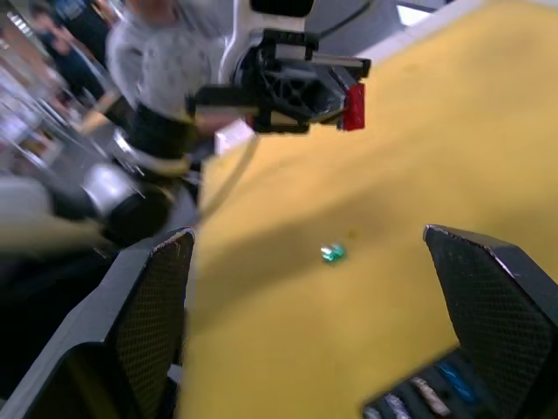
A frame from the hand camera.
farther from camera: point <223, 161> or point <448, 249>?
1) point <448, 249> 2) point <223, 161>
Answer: 2) point <223, 161>
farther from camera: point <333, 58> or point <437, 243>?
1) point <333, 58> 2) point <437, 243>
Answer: 1) point <333, 58>
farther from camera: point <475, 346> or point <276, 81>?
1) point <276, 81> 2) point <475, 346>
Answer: 1) point <276, 81>
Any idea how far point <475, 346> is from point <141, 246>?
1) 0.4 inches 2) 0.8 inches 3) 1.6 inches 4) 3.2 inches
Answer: 4) 3.2 inches
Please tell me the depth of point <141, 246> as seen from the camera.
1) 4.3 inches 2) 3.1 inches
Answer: 2) 3.1 inches
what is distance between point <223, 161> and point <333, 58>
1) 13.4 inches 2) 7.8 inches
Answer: 1) 13.4 inches
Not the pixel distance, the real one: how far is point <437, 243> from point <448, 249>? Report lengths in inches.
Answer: 0.3 inches.
